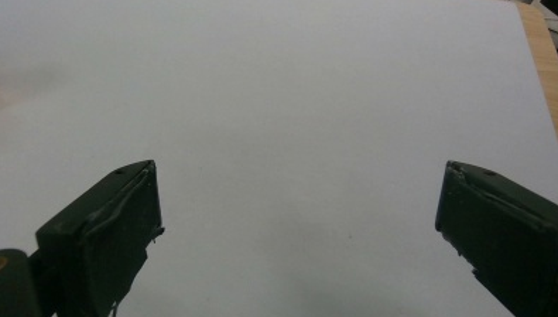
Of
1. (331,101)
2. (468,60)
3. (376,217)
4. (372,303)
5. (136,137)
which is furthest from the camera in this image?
(468,60)

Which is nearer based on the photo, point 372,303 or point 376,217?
point 372,303

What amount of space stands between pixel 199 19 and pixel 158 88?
0.103m

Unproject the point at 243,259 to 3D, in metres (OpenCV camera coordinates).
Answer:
(-0.017, 0.048, 0.145)

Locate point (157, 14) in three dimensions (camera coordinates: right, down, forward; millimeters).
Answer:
(-115, -136, 285)

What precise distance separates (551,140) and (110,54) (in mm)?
324

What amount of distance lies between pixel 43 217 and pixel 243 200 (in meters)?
0.103

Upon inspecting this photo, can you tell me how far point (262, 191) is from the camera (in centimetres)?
16.9

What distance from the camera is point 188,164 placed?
0.583ft

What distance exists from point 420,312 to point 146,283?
122mm

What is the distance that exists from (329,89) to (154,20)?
17.8 centimetres

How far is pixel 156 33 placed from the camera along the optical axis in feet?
0.864

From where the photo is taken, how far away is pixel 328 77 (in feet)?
0.767

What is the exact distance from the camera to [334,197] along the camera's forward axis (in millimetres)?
169

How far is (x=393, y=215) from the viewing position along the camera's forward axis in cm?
16.4

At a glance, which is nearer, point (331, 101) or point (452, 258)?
point (452, 258)

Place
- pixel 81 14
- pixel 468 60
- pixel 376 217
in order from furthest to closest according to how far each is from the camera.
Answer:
pixel 81 14
pixel 468 60
pixel 376 217

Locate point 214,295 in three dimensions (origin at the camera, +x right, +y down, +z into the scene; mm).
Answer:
(-29, 60, 135)

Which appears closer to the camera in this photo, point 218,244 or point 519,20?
point 218,244

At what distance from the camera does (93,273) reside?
0.059 m

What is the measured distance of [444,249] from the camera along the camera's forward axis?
0.506ft

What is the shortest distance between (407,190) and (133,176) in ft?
0.481

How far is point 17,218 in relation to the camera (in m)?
0.152
